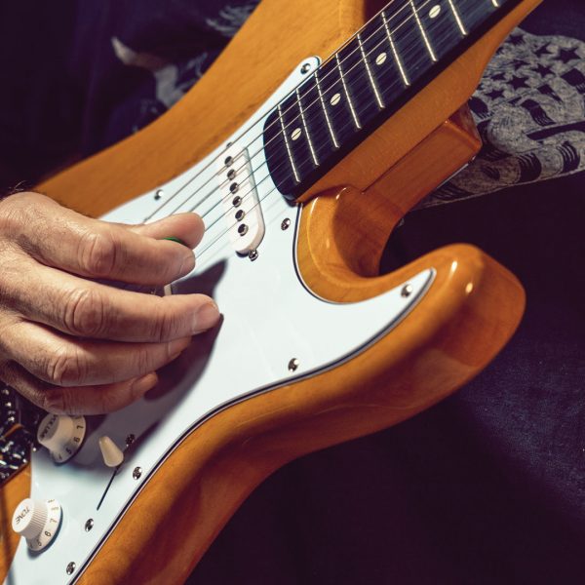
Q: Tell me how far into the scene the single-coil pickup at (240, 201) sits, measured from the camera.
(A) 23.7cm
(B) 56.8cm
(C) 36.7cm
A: (B) 56.8cm
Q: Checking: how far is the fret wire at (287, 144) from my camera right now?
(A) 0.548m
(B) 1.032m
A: (A) 0.548m
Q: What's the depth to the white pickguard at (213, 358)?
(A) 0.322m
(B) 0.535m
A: (B) 0.535m
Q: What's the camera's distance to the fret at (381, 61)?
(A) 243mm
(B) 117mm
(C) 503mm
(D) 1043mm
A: (C) 503mm
